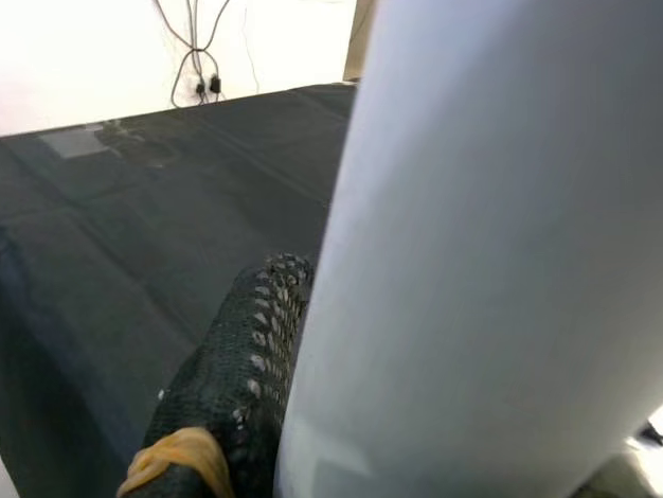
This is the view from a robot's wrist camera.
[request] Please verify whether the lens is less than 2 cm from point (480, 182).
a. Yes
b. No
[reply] b.
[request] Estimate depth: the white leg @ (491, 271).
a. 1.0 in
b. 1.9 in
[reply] b.
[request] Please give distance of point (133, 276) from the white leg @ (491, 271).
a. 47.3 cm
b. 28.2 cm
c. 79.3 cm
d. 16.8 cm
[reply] b.
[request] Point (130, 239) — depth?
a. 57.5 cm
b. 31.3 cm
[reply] b.
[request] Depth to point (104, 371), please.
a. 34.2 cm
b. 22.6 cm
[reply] b.
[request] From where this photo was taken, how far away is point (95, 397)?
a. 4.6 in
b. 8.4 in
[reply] b.
